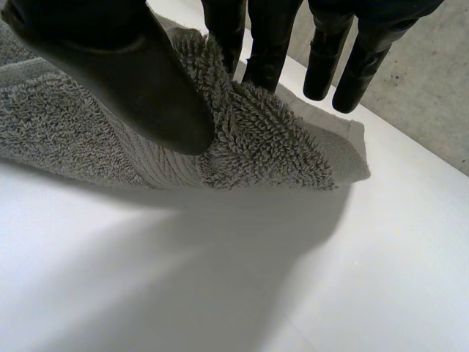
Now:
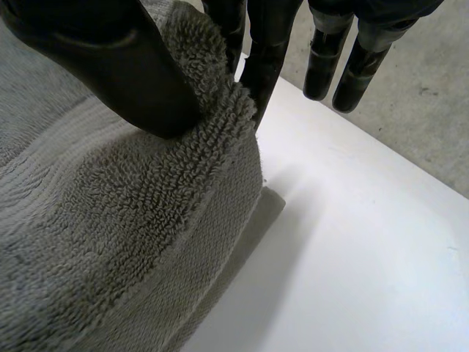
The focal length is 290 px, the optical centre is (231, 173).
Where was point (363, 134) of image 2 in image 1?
[445, 165]
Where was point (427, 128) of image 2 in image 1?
out of view
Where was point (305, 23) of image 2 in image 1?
[390, 56]
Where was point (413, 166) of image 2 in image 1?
out of view
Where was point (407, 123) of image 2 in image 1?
out of view
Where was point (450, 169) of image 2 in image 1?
out of view
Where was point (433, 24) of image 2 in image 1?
out of view
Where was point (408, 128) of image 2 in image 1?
out of view
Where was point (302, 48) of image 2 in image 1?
[385, 78]
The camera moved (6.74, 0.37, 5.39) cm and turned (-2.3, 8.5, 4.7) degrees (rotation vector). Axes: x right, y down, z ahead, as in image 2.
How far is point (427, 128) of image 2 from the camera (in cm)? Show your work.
In image 1: out of view, so can't triangulate
Depth by eye ~ 48.4 cm
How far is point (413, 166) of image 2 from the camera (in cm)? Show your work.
In image 1: out of view, so can't triangulate
Depth by eye ~ 49.1 cm
